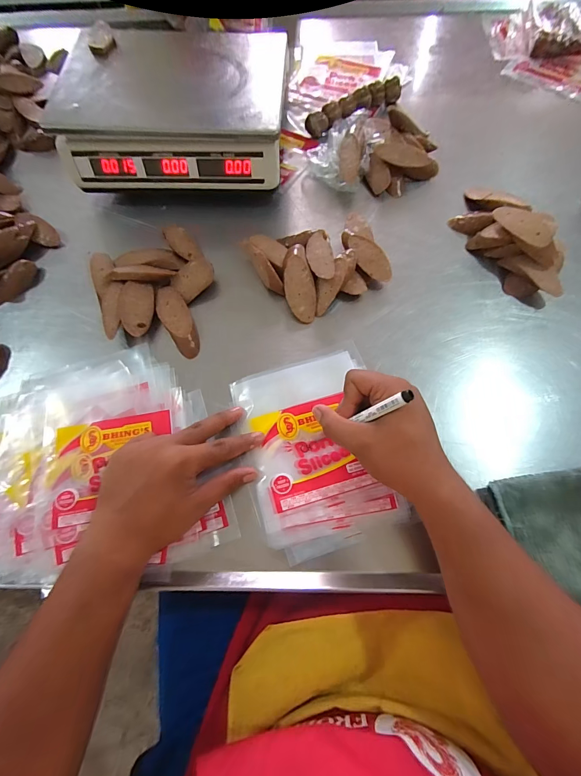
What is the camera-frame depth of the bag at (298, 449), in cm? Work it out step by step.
Edge pixels: (299, 363), (346, 536)
Actual span across the line of sight ≈ 20.6 cm
Span in the image = sqrt((346 - 299)^2 + (536 - 363)^2) = 179 px
Focal length ≈ 340 px
Depth = focal length * actual span / span in the image = 340 * 20.6 / 179 = 39.1 cm
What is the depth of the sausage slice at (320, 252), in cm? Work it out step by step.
Edge pixels: (313, 232), (327, 280)
Actual span across the line of sight ≈ 6.8 cm
Span in the image = sqrt((327 - 313)^2 + (280 - 232)^2) = 50 px
Depth = focal length * actual span / span in the image = 340 * 6.8 / 50 = 46.2 cm
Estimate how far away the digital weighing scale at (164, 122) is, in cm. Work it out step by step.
Edge pixels: (41, 115), (283, 114)
Actual span across the line of sight ≈ 37.8 cm
Span in the image = sqrt((283 - 41)^2 + (115 - 114)^2) = 242 px
Depth = focal length * actual span / span in the image = 340 * 37.8 / 242 = 53.1 cm
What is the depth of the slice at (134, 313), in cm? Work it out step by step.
Edge pixels: (136, 282), (136, 338)
Actual span across the line of sight ≈ 7.3 cm
Span in the image = 338 - 282 = 56 px
Depth = focal length * actual span / span in the image = 340 * 7.3 / 56 = 44.3 cm
